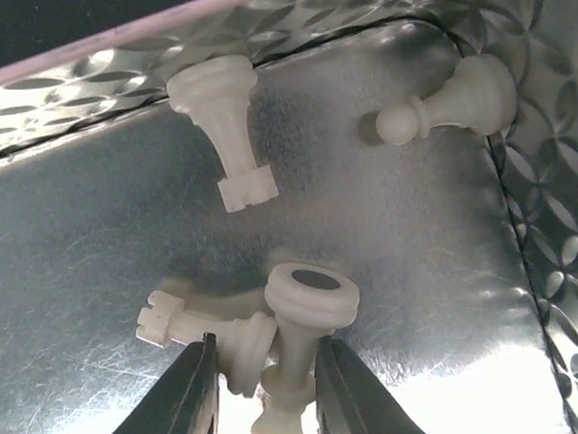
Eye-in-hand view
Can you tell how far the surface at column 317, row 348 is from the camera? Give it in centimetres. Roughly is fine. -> 9 cm
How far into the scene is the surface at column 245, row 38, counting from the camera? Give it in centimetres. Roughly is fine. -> 8 cm
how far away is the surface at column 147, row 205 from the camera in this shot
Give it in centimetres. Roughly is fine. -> 10 cm
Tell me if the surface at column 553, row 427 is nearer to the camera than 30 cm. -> yes
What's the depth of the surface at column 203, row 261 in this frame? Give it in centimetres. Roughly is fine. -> 10 cm
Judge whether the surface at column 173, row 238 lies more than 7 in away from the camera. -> no
